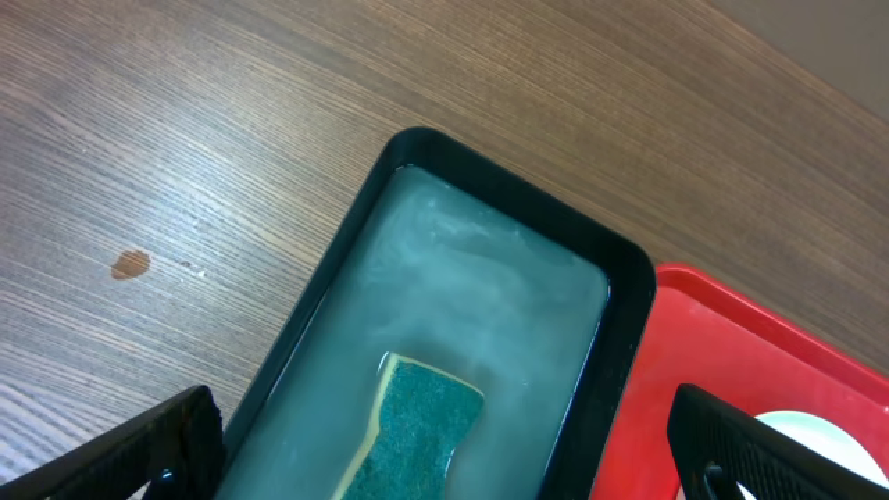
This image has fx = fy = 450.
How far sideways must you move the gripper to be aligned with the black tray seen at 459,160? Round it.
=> Right by 1 cm
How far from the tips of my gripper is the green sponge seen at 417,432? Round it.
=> 16 cm
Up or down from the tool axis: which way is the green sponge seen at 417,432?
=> Down
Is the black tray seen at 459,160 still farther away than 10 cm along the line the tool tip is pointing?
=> Yes
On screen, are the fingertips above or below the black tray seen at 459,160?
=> Below
